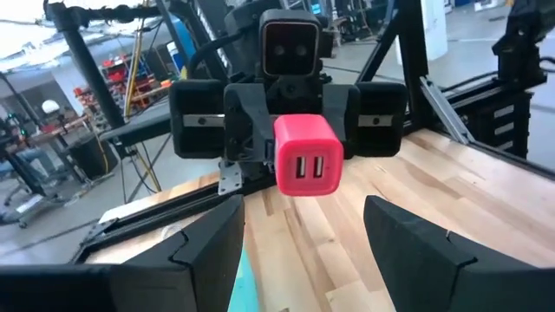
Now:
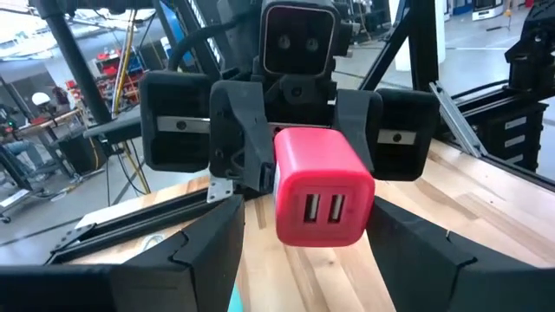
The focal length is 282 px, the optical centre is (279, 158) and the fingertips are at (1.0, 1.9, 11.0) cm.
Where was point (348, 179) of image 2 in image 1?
[324, 145]
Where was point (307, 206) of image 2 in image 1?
[297, 166]
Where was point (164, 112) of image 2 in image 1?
[188, 111]
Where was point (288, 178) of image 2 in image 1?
[283, 146]
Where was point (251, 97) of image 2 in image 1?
[256, 95]
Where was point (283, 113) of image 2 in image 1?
[281, 106]
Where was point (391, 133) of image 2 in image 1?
[370, 117]
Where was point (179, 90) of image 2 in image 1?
[199, 94]
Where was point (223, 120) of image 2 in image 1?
[235, 115]
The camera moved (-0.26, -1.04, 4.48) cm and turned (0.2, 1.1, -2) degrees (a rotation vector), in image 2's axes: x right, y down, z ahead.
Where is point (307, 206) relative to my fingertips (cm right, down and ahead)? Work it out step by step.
Same point in image 1: (297, 166)
Lens distortion: small
With the camera's turn undone = (297, 166) rotated by (-0.2, -1.1, 2) degrees = (291, 168)
Disparity in y = 168 - 206 = -38 px
Pixels from centre = 168 - 158 = 10 px
Depth = (focal length * move down - pixels from centre * move ahead) / disparity = (282 * (-1.04) - 10 * 4.48) / (-38) = (-293.28 - 44.8) / (-38) = -338.08 / (-38) = 8.9 cm
Right of the camera = (x - centre x) * depth / focal length = (307 - 279) * 8.9 / 282 = 0.9 cm
Down from the camera = (y - centre y) * depth / focal length = (206 - 158) * 8.9 / 282 = 1.5 cm
From the fingertips = (right, down, depth) - fingertips = (0.9, 1.5, 8.9) - (1.0, 1.9, 11.0) = (-0.1, -0.4, -2.1) cm
Between the fingers? maybe
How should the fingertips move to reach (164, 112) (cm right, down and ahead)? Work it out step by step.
Same point in image 1: (188, 111)
Lens distortion: small
With the camera's turn undone = (188, 111) rotated by (-0.2, -1.1, 2) degrees = (184, 108)
Disparity in x = 184 - 164 = 20 px
Pixels from centre = 184 - 279 = -95 px
Depth = (focal length * move right - pixels from centre * move ahead) / disparity = (282 * (-0.26) - (-95) * 4.48) / 20 = (-73.32 - (-425.6)) / 20 = 352.28 / 20 = 17.6 cm
Right of the camera = (x - centre x) * depth / focal length = (164 - 279) * 17.6 / 282 = -7.2 cm
Down from the camera = (y - centre y) * depth / focal length = (112 - 158) * 17.6 / 282 = -2.9 cm
From the fingertips = (right, down, depth) - fingertips = (-7.2, -2.9, 17.6) - (1.0, 1.9, 11.0) = (-8.2, -4.8, 6.6) cm
Between the fingers? no
